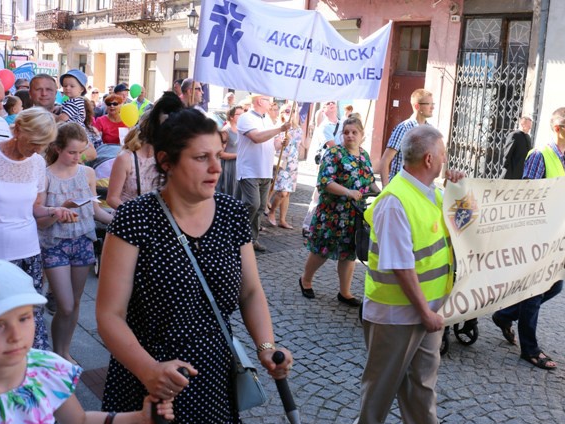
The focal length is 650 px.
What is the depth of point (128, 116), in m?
7.293
